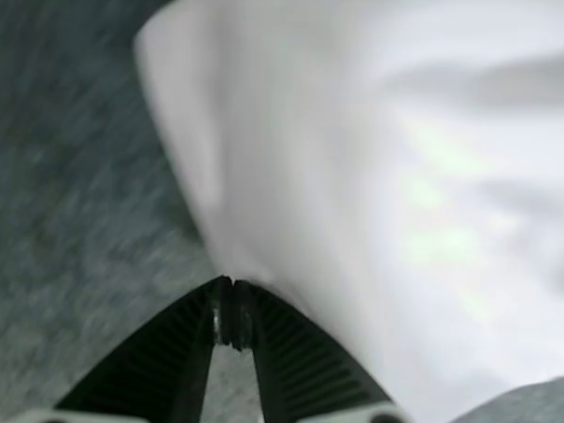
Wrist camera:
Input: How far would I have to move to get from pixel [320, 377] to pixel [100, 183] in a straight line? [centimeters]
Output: 8.8cm
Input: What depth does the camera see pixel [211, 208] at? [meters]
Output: 0.130m
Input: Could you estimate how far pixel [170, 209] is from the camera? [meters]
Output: 0.134m
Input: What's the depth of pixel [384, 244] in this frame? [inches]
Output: 5.2in
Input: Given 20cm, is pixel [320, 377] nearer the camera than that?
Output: Yes
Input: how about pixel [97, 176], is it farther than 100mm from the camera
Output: Yes
